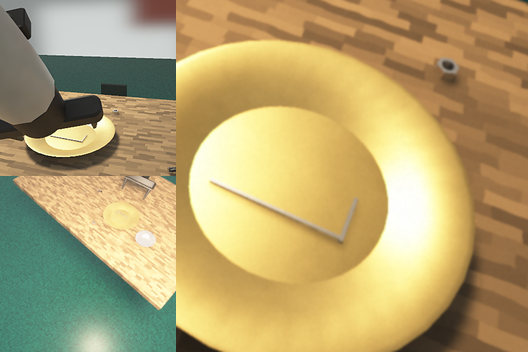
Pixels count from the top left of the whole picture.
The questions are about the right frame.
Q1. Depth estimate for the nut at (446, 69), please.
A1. 13.5 inches.

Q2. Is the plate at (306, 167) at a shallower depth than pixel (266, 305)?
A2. No.

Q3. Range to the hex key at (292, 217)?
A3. 9.7 inches.

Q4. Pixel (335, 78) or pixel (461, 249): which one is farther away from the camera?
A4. Pixel (335, 78).

